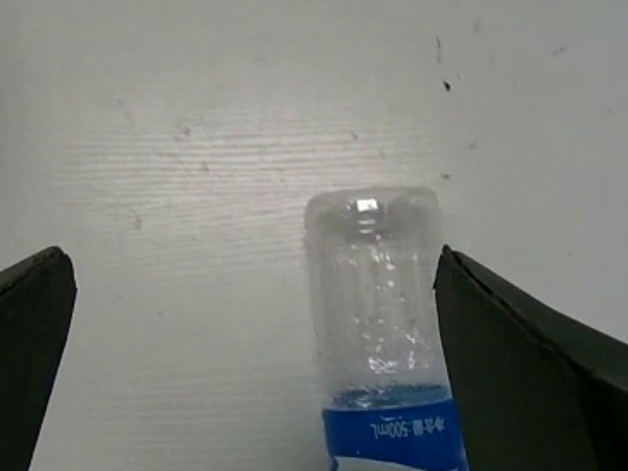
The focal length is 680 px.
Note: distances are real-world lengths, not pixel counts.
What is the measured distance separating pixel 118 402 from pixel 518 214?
0.229 meters

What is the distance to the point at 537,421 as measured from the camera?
3.70 inches

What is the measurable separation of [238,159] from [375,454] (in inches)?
6.46

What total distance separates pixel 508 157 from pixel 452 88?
0.047m

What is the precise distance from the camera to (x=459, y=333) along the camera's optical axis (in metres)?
0.132

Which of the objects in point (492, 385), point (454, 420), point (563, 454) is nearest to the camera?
point (563, 454)

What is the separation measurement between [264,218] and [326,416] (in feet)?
0.353

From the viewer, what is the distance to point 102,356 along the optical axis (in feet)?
1.161

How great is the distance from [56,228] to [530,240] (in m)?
0.251

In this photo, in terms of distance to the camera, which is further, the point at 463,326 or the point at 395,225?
the point at 395,225

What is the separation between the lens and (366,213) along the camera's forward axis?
1.167 ft

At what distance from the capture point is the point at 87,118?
36.4 centimetres

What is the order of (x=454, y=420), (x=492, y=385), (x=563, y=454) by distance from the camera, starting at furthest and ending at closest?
(x=454, y=420) > (x=492, y=385) > (x=563, y=454)

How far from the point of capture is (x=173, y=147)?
362 mm

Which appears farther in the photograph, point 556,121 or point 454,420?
point 556,121

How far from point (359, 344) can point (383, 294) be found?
28mm

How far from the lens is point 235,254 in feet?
1.169

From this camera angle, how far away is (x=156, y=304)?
1.166 feet

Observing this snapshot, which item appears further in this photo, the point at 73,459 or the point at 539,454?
the point at 73,459

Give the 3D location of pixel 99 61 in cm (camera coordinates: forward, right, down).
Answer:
(36.7, -12.0, -9.7)

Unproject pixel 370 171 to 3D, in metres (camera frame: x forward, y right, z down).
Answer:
(0.358, 0.029, -0.034)

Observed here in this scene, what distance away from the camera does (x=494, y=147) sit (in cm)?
35.7

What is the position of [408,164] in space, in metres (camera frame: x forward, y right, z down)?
(0.358, 0.049, -0.038)
